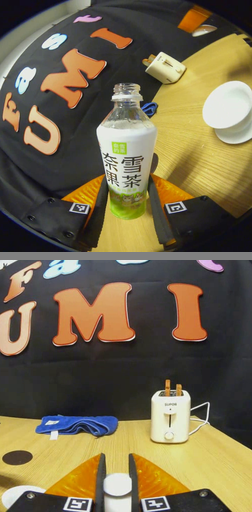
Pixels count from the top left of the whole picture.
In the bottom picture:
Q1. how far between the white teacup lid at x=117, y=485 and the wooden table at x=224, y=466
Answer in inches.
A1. Roughly 13.3 inches

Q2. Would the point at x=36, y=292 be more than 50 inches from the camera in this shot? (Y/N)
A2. N

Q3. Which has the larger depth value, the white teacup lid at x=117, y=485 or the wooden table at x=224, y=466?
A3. The wooden table

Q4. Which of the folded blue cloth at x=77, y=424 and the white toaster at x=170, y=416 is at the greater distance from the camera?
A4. The folded blue cloth

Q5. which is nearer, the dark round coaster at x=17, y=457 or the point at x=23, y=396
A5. The dark round coaster at x=17, y=457

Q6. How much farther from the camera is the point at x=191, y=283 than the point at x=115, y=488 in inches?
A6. Roughly 17.8 inches

